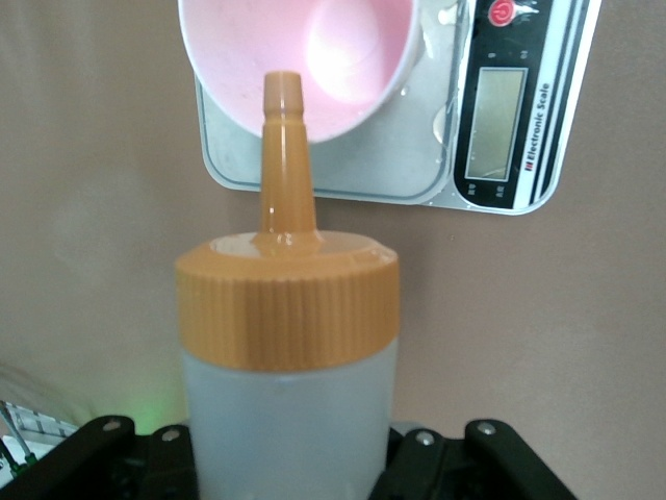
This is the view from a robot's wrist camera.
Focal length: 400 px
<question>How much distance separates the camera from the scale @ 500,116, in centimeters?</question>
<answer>20.0 centimeters.</answer>
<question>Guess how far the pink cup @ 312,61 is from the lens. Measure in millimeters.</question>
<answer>202 millimeters.</answer>
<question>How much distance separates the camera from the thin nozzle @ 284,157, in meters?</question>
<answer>0.082 meters.</answer>
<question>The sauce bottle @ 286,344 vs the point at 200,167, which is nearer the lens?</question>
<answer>The sauce bottle @ 286,344.</answer>
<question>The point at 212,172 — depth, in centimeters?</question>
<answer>24.8 centimeters.</answer>
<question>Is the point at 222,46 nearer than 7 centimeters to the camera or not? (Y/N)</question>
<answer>N.</answer>
